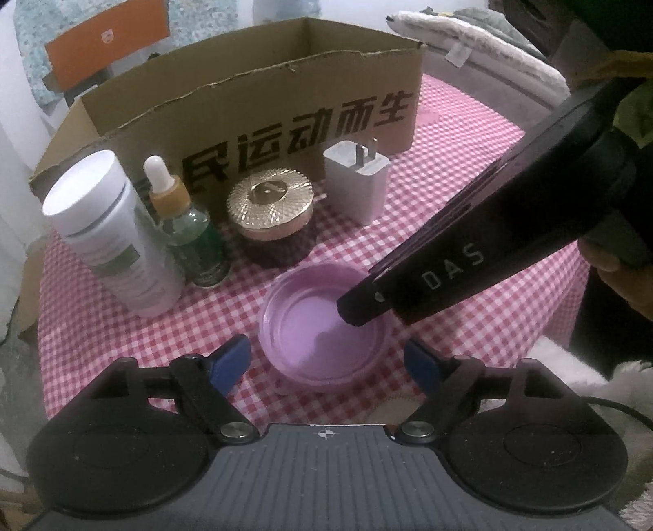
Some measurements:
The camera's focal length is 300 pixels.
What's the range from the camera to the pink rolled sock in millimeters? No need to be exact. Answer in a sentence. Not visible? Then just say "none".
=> none
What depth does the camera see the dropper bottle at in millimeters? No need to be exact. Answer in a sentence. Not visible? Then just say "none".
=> Seen from the camera, the dropper bottle lies at a depth of 158 millimeters.
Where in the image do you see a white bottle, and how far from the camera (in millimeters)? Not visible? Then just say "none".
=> (110, 233), 127 millimeters
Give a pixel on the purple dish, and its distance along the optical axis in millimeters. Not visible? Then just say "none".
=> (327, 327), 166 millimeters
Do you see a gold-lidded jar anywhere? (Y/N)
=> Y
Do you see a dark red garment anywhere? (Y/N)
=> N
